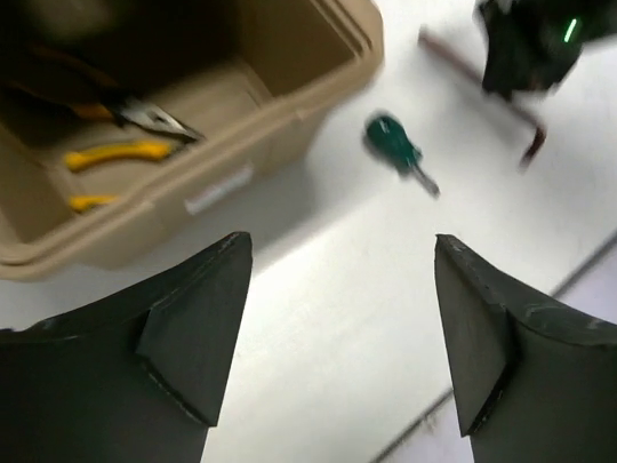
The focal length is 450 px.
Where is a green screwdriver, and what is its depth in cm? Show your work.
Pixel: (386, 137)
Endpoints: (371, 120), (438, 187)
Apparent size = sqrt((438 - 371)^2 + (187 - 120)^2) = 95 px
Physical size ≈ 9.5 cm
Depth = focal length * physical size / apparent size = 450 * 9.5 / 95 = 45.0 cm
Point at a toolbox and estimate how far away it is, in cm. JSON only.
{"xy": [209, 14], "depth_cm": 41.4}
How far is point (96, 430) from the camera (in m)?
0.066
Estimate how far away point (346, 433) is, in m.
0.365
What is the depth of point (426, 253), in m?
0.428
